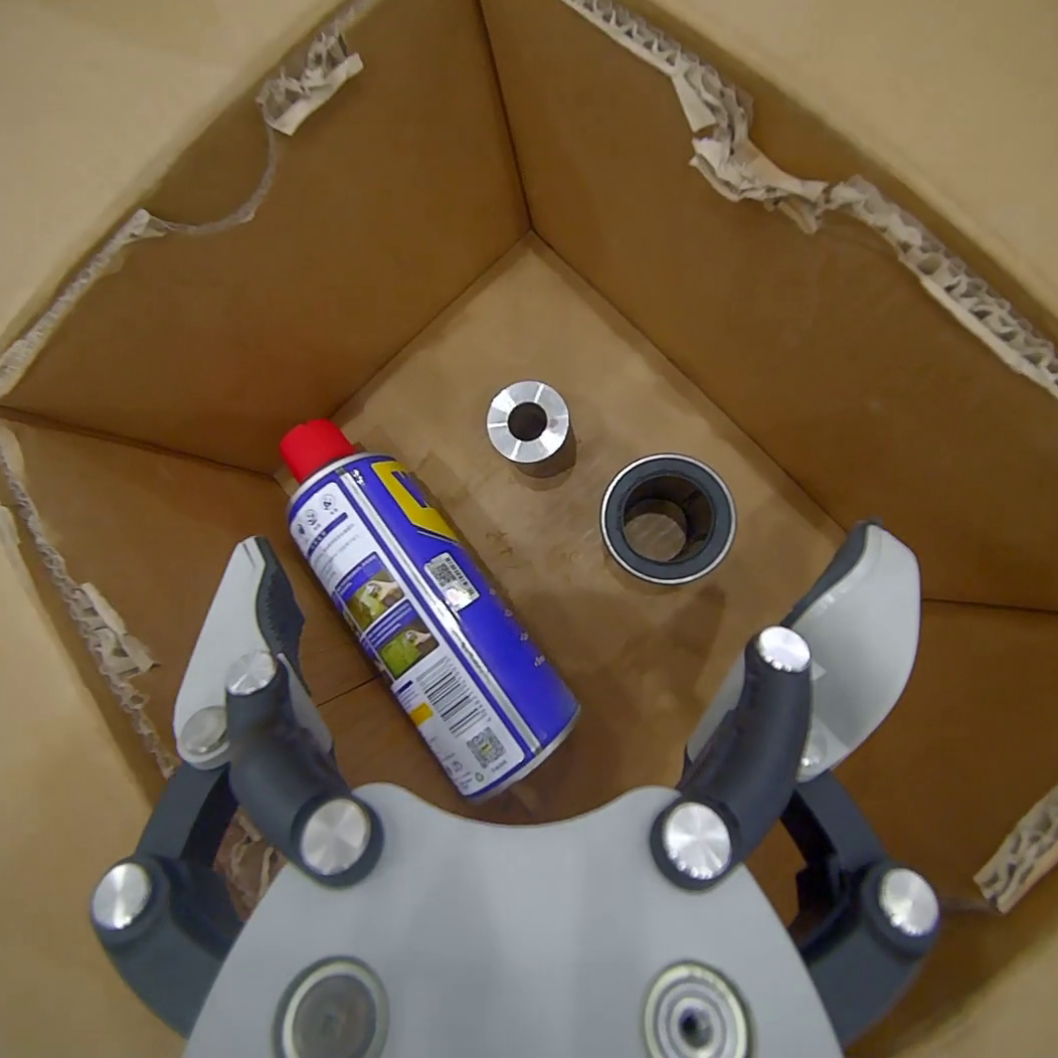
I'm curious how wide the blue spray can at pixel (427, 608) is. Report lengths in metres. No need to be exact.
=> 0.06 metres.
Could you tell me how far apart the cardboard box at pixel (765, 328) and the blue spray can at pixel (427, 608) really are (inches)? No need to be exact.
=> 7 inches.
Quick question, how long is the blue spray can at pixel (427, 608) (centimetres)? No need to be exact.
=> 19 centimetres.
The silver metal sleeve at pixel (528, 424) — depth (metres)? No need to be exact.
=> 0.23 metres.
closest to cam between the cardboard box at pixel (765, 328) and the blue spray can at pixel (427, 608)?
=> The cardboard box.
